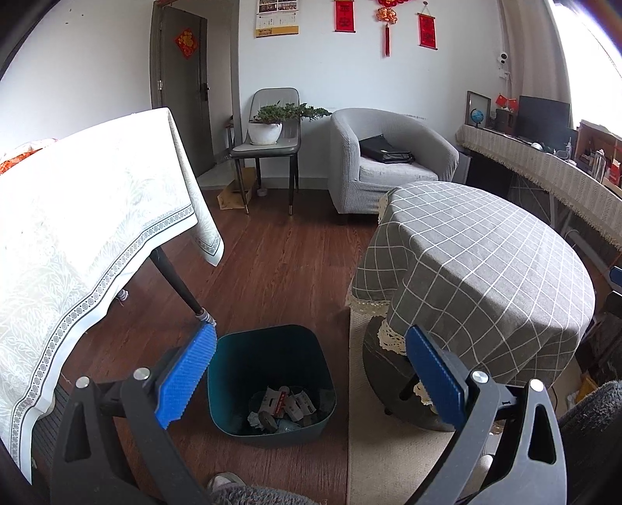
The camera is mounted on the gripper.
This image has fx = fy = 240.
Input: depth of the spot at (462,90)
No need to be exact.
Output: 1.22 metres from the camera.
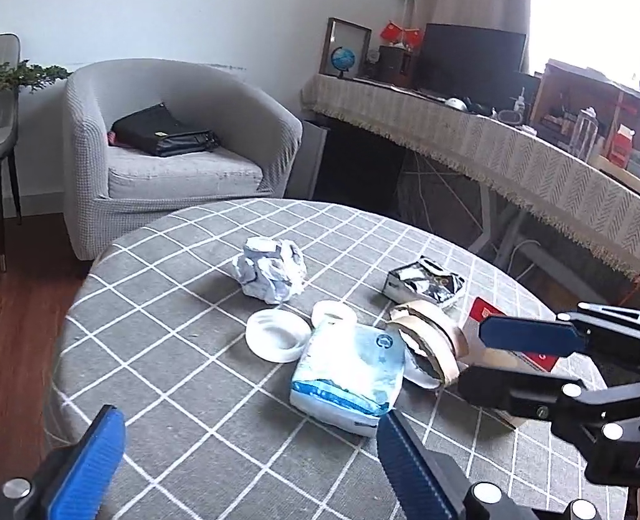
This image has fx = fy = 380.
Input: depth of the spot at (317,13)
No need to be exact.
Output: 1.53 metres from the camera.
